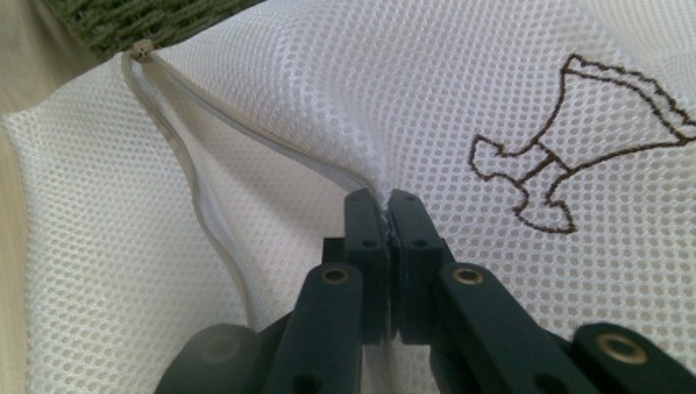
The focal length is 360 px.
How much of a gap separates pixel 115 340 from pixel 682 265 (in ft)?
0.601

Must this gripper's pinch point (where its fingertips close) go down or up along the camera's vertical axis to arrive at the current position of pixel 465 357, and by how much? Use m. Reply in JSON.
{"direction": "down", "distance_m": 0.020}

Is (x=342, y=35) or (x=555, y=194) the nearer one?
(x=555, y=194)

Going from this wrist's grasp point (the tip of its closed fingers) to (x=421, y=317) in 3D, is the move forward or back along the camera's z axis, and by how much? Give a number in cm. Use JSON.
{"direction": "back", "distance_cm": 3.5}

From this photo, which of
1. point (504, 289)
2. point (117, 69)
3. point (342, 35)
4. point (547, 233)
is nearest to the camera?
point (504, 289)

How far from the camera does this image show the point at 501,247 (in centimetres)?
11.5

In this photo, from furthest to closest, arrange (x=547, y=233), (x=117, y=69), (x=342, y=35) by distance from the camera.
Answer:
1. (x=117, y=69)
2. (x=342, y=35)
3. (x=547, y=233)

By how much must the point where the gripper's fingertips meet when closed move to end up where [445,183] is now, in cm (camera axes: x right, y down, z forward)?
(2.8, -1.1, 2.0)

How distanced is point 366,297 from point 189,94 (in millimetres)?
142

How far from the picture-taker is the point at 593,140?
0.436ft

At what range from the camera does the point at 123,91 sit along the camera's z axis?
0.584ft

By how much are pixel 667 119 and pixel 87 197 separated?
9.44 inches

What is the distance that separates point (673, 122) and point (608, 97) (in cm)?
2.4

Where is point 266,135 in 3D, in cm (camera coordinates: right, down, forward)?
(-3.2, -2.4, 14.0)

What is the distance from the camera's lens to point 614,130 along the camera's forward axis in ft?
0.435

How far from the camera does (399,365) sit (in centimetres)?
8.7

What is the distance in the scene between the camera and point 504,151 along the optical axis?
0.453 ft

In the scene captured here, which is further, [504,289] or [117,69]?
[117,69]

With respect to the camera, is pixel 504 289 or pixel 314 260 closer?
pixel 504 289

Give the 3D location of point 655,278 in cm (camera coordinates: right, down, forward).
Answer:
(8.4, 2.2, 9.6)

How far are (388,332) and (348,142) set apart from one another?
0.058 metres

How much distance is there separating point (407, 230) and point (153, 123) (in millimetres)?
147

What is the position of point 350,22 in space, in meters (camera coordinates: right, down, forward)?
(0.001, -0.075, 0.152)

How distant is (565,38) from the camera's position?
16.3 cm

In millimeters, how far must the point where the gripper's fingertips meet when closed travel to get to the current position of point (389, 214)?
17

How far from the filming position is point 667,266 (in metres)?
0.097

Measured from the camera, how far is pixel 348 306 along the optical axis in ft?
0.203
